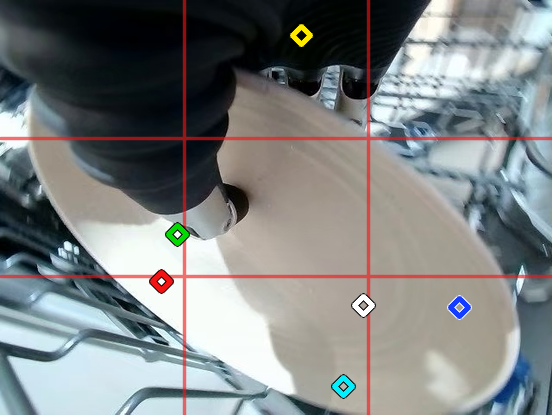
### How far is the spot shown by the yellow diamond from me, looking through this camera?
around 6cm

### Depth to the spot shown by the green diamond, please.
around 16cm

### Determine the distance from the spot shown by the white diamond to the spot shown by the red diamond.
around 13cm

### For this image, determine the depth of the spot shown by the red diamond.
around 18cm

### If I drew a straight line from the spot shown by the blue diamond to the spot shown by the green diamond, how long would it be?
around 14cm

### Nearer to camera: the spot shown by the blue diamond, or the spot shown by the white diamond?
the spot shown by the blue diamond

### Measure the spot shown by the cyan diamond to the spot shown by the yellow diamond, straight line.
around 17cm

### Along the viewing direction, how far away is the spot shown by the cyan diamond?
around 15cm

